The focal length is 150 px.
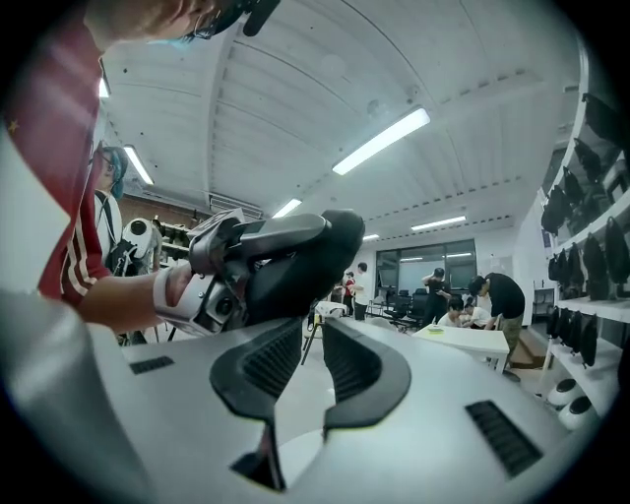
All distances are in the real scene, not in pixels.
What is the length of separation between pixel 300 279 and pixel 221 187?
3.727 metres

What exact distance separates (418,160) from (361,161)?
101.0cm

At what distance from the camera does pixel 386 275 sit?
14.724ft

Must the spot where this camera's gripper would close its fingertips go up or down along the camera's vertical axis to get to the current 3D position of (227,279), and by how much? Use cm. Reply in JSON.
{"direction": "up", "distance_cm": 2.2}

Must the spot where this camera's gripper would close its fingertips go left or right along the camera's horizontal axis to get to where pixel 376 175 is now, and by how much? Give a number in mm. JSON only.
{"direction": "right", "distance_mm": 1032}

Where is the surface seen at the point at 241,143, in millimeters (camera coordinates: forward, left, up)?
(1773, 1053, 1490)

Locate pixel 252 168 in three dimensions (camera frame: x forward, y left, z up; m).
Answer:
(2.335, 1.088, 1.358)

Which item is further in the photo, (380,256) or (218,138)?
(380,256)

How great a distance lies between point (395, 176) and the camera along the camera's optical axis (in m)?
2.130

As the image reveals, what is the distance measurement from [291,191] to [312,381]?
3.183 m

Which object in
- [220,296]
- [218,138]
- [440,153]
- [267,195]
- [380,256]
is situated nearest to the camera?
[220,296]

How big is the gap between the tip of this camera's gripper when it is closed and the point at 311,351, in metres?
2.622

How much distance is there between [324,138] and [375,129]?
2.112 feet

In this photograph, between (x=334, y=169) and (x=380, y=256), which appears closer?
(x=334, y=169)

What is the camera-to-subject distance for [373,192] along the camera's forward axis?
105.22 inches

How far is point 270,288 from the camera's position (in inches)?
4.50

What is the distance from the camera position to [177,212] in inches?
118.28

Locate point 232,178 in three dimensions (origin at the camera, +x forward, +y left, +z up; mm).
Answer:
(2605, 1630, 1344)

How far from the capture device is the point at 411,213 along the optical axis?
118.19 inches

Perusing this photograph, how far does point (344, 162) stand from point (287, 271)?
5.940 feet

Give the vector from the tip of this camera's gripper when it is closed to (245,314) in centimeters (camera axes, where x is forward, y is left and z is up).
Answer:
(2.6, 6.1, -1.6)

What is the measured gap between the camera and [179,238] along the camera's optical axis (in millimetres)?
2711

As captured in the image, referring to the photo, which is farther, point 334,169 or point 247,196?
point 247,196

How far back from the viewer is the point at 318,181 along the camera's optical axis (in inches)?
101.09

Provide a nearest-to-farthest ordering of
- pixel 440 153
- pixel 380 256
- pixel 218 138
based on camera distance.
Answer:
pixel 440 153
pixel 218 138
pixel 380 256

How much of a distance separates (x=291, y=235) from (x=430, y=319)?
3.413m

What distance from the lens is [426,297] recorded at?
3.329m
